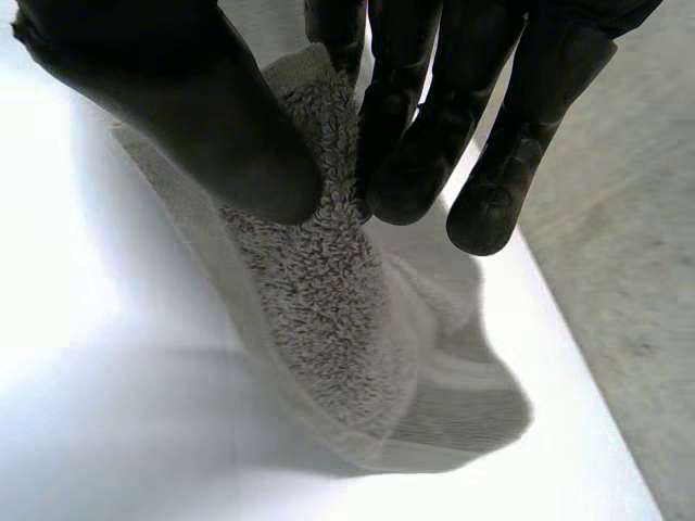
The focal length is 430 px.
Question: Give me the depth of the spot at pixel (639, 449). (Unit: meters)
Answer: Roughly 0.536 m.

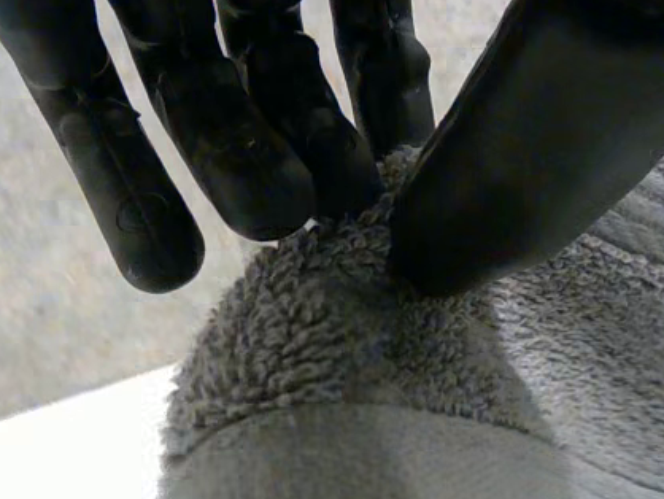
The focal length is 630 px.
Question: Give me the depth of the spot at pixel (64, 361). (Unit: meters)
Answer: Roughly 0.653 m.

